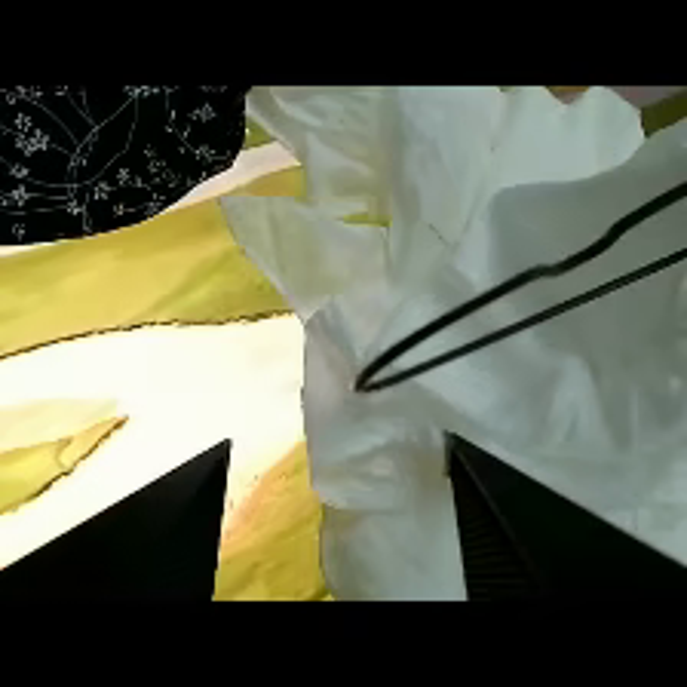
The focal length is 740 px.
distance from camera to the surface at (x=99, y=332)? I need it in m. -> about 0.379 meters
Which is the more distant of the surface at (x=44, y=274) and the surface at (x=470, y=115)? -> the surface at (x=470, y=115)
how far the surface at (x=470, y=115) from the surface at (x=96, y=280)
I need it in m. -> about 0.249 meters
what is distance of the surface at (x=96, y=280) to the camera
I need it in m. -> about 0.381 meters
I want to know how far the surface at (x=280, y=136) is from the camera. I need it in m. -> about 0.438 meters
